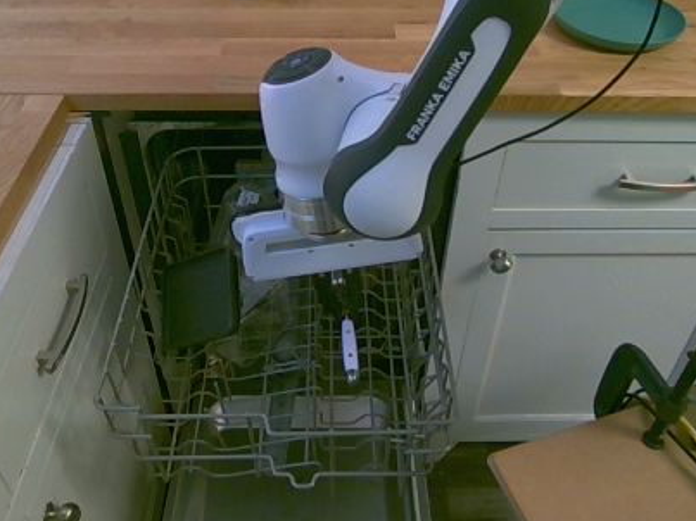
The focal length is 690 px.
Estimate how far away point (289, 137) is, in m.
0.644
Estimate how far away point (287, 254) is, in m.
0.754
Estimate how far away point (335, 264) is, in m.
0.763
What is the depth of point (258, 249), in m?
0.749
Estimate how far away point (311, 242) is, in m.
0.748
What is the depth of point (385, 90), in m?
0.634
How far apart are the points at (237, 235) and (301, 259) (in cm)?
7.5
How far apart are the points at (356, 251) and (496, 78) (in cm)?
30.4
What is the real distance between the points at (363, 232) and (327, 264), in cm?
19.0
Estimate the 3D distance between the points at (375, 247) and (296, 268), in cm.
9.2
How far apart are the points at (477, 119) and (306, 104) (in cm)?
16.6
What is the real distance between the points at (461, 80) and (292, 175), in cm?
22.1
